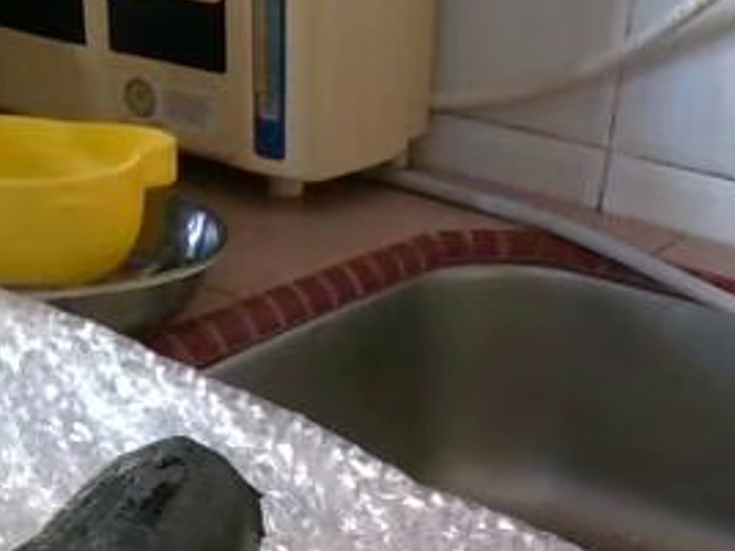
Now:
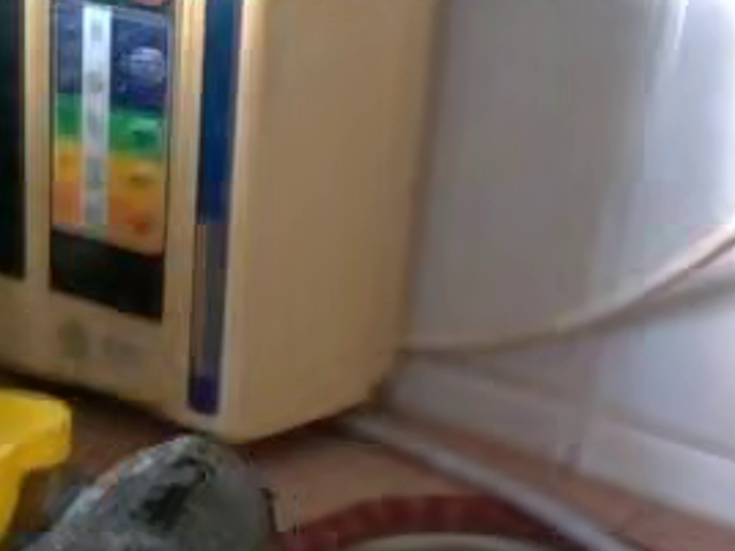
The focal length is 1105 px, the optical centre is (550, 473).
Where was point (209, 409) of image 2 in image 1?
[277, 154]
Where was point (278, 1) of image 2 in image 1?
out of view
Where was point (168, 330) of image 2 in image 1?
[232, 80]
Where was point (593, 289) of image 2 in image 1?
[617, 29]
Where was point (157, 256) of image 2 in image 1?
[217, 4]
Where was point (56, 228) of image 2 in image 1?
out of view
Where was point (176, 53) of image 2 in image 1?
out of view
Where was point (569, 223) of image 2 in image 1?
out of view
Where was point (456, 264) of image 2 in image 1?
[481, 18]
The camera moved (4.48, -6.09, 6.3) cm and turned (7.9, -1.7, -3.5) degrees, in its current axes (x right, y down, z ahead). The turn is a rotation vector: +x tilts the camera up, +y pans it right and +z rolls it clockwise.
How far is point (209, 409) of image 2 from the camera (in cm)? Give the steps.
Same point in image 1: (277, 154)
Lens distortion: small
With the camera's turn undone = (277, 154) rotated by (-7.9, 1.7, 3.5) degrees = (334, 301)
Disparity in x = 334 − 209 = 125 px
Pixels from centre = 334 − 550 = -216 px
Depth = (focal length × move right − pixels from centre × move ahead) / disparity = (1105 × 4.48 − (-216) × 6.3) / 125 = (4950.4 − (-1360.8)) / 125 = 6311.2 / 125 = 50.5 cm
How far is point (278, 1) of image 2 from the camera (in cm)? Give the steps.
Same point in image 1: out of view, so can't triangulate
Estimated depth ≈ 45.0 cm
